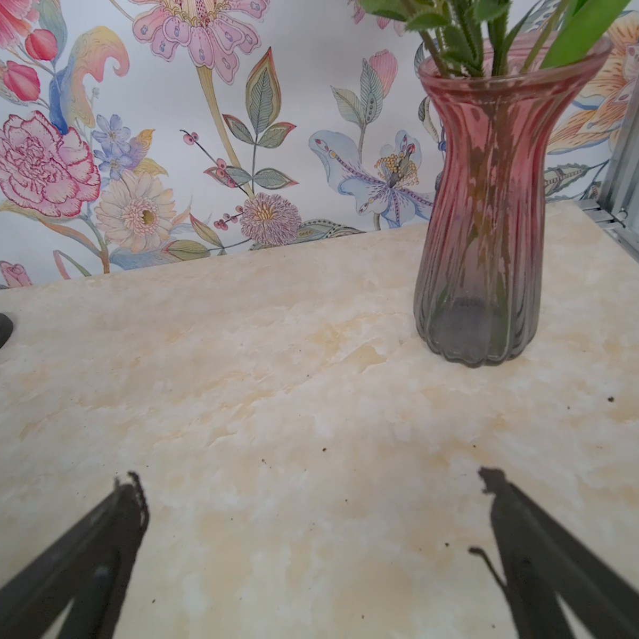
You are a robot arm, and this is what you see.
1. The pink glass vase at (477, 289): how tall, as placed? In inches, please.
8.2
